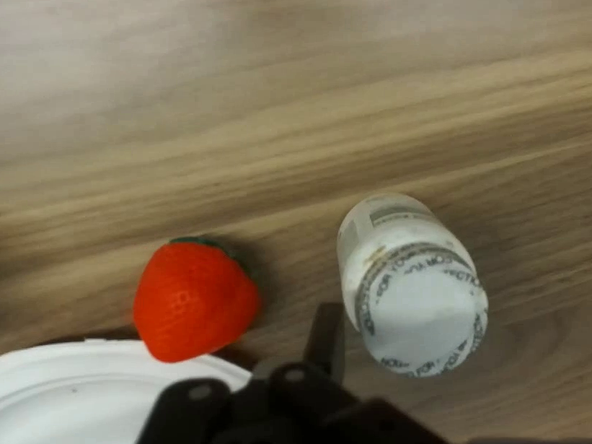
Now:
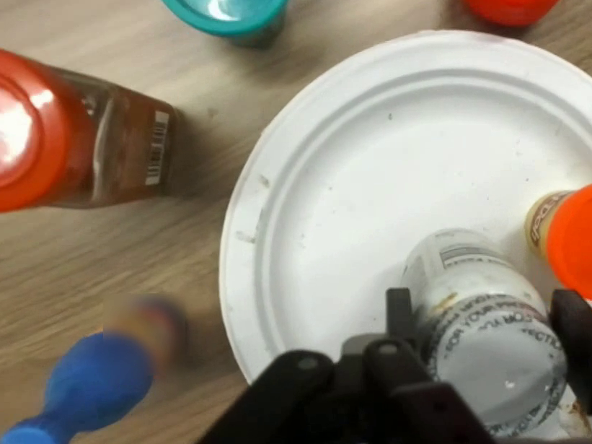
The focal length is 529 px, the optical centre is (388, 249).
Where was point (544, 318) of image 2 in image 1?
moved
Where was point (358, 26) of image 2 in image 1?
[44, 298]
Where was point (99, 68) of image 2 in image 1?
out of view
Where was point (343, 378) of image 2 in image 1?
on the gripper
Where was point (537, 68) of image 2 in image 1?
hidden
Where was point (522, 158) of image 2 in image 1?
hidden
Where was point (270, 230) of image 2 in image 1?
out of view
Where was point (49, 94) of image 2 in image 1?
out of view
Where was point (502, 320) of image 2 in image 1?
moved
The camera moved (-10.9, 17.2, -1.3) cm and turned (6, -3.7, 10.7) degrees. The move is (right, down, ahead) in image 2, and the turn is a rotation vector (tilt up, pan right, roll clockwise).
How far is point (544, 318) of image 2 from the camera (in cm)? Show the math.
Match in image 1: it moved, so can't triangulate
Estimated depth ≈ 14.7 cm
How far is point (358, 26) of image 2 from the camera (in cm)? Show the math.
Match in image 1: (44, 298)
Lens distortion: small
Without the rotation = (44, 298) rotated by (-6, 3.7, -10.7) degrees = (104, 411)
Parallax in y = 411 - 26 = 385 px
Pixels from centre = 411 - 249 = 162 px
Depth = (focal length × move down - pixels from centre × move ahead) / parallax = (529 × 17.2 - 162 × (-1.3)) / 385 = (9098.8 - (-210.6)) / 385 = 9309.4 / 385 = 24.2 cm
